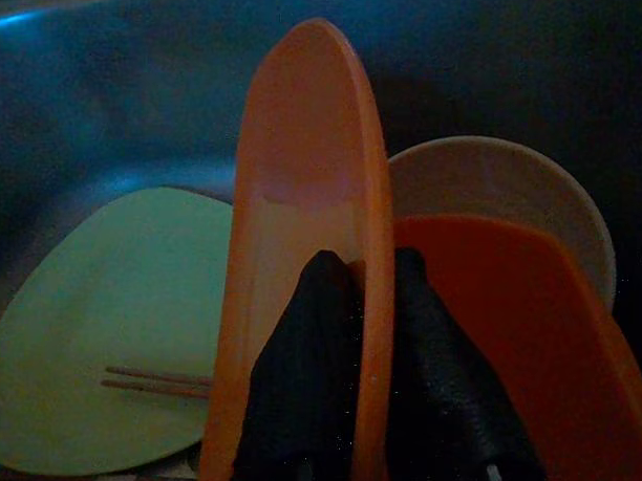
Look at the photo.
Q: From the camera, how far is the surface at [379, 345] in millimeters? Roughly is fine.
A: 63 mm or so.
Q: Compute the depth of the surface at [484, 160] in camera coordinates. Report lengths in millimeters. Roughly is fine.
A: Close to 261 mm.
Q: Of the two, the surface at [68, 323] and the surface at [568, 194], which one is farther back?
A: Probably the surface at [68, 323].
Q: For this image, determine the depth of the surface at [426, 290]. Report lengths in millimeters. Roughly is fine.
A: That's 71 mm.
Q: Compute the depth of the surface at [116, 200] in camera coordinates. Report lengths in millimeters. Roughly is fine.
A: About 376 mm.
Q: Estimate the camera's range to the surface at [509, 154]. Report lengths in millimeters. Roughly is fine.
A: 251 mm, roughly.
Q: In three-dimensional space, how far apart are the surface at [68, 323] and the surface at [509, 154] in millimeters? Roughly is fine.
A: roughly 321 mm
